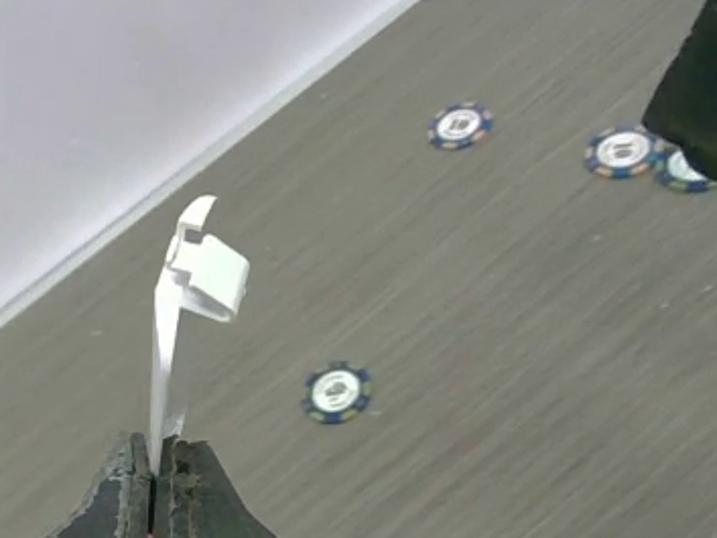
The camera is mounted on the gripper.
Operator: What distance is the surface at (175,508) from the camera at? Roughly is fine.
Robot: 10 centimeters.
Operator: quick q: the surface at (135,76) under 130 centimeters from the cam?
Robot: Yes.
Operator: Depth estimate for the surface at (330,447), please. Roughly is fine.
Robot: 47 centimeters.
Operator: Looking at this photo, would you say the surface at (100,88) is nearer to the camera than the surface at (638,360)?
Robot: No.
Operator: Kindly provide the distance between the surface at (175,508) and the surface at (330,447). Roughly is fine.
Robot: 38 centimeters.
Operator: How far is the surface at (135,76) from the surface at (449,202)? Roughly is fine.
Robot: 24 centimeters.
